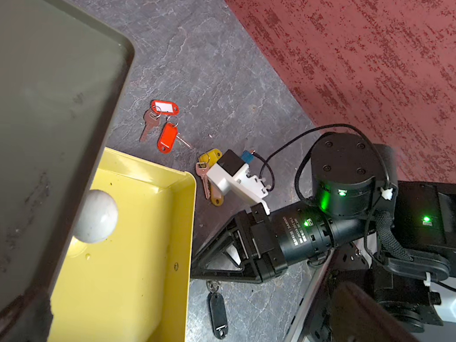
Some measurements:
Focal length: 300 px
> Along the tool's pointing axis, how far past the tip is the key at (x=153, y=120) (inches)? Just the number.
13.4
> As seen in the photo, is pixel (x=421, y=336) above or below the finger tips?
below
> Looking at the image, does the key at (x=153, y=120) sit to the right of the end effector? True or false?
false
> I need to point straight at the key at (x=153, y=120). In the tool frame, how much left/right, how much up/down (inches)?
left 2.1, down 3.9
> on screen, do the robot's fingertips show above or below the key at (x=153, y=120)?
below
